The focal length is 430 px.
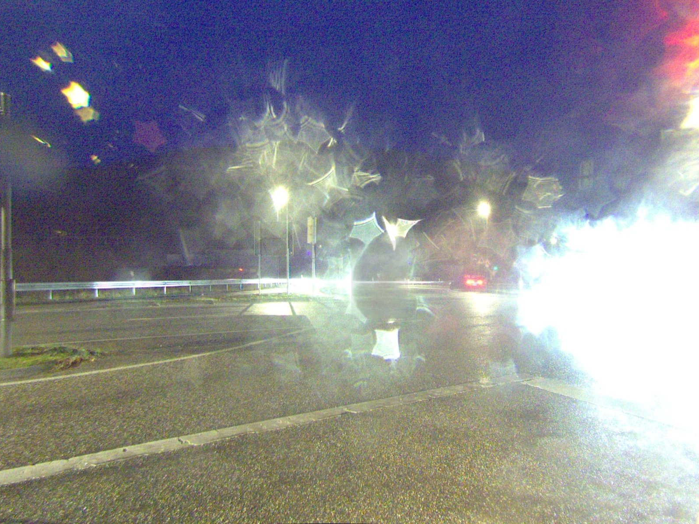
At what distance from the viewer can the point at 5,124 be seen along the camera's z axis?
6.06 meters

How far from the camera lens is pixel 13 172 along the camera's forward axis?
5.99 meters

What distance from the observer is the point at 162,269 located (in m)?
30.2

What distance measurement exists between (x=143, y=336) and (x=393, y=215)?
18878 millimetres

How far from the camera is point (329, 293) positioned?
18.5 metres

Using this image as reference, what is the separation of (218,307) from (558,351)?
381 inches

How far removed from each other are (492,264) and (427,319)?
40.5 m

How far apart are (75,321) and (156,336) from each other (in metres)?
3.34

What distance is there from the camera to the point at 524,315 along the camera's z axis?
12.5 m

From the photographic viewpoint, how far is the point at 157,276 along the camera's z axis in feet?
87.5

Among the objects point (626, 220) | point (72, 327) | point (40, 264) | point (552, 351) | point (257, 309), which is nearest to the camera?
point (552, 351)

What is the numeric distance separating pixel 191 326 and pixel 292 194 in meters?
11.2

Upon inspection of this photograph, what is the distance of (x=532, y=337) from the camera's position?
8.85 meters

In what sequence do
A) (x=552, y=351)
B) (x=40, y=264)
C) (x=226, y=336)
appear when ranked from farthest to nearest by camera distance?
(x=40, y=264) → (x=226, y=336) → (x=552, y=351)

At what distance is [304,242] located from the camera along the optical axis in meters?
19.0

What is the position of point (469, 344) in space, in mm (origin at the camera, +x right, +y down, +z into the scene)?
(2199, 1452, 7976)

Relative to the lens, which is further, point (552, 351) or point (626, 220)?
point (626, 220)

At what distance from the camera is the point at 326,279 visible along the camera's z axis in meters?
58.0

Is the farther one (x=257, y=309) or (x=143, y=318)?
(x=257, y=309)

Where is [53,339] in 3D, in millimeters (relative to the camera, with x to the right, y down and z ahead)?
(-5244, 1320, 7394)

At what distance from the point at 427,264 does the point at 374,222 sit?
3.85 meters

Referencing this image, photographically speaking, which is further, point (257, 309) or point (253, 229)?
point (253, 229)

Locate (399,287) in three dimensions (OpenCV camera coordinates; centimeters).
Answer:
(289, 147, 2532)
